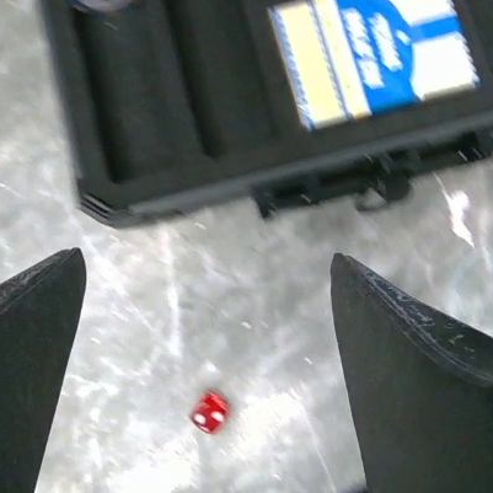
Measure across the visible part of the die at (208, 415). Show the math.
True size ≈ 2.3 cm
Opposite edges: (198, 428), (222, 397)
Size in the image = √((222 − 198)² + (428 − 397)²) = 39 px
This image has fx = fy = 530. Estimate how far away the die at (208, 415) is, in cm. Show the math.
Depth = focal length × true size ÷ size in the image = 530 × 2.3 ÷ 39 = 31.3 cm
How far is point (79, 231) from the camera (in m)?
0.34
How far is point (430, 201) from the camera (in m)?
0.34
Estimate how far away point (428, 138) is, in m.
0.27
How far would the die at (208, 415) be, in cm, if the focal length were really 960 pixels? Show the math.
Depth = focal length × true size ÷ size in the image = 960 × 2.3 ÷ 39 = 56.6 cm
